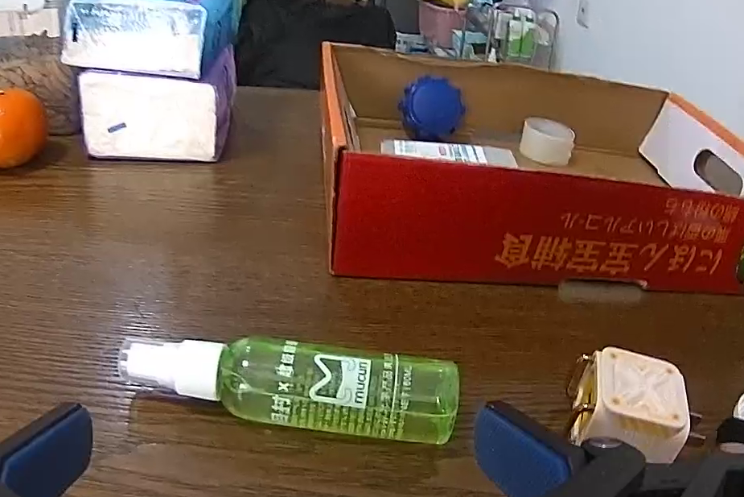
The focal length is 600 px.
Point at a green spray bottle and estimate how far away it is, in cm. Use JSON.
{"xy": [263, 378], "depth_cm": 21.3}
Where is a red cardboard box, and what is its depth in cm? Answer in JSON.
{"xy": [639, 207], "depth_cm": 27.9}
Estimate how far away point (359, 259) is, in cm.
30.6
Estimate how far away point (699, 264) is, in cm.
30.0
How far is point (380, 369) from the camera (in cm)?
21.2
